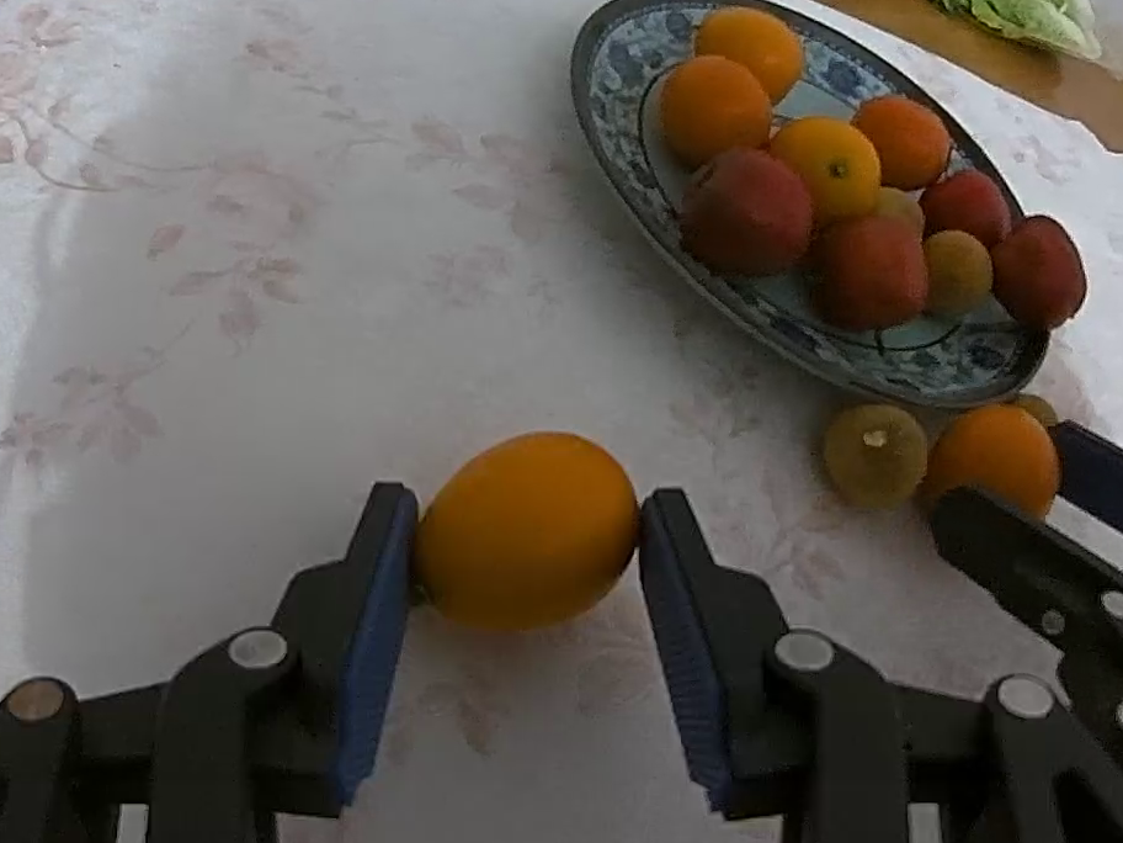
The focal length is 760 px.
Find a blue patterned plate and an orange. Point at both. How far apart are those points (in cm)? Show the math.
Blue patterned plate: pixel (938, 362), depth ≈ 18.9 cm
Orange: pixel (528, 535), depth ≈ 10.9 cm
Offset across the image ≈ 11.7 cm
Depth offset = 18.9 - 10.9 = 8.0 cm
Total distance = √(offset across the image² + depth offset²) = √(11.7² + 8.0²) = 14.2 cm
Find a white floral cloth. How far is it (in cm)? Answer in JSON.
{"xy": [241, 223], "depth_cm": 16.4}
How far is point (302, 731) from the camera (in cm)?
6.9
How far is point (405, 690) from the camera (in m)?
0.116
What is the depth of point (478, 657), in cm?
12.3
